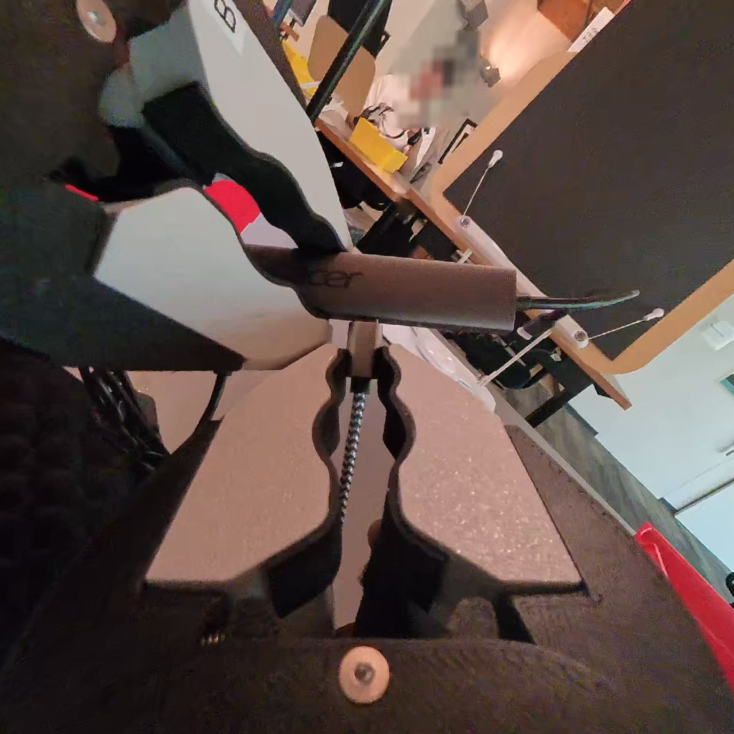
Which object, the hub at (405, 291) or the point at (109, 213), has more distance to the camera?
the hub at (405, 291)

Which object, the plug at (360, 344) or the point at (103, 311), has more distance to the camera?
the plug at (360, 344)

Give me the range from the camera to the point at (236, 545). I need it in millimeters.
68 mm

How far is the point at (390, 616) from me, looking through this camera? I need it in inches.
8.9 in

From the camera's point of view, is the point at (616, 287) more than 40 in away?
no

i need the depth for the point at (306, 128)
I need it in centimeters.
11.9 cm

